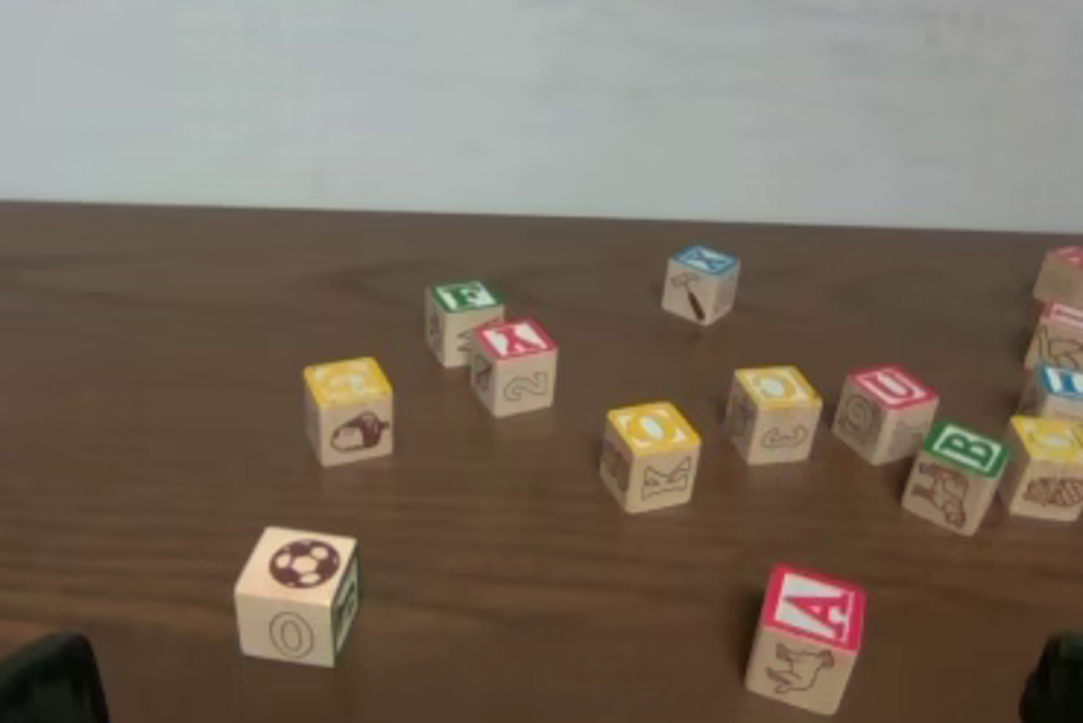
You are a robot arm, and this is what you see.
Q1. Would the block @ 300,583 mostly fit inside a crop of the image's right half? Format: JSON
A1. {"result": "no"}

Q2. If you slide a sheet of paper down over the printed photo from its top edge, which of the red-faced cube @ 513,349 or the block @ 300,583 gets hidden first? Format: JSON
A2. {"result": "the red-faced cube"}

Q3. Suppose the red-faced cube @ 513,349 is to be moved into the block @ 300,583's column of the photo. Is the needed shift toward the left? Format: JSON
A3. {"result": "yes"}

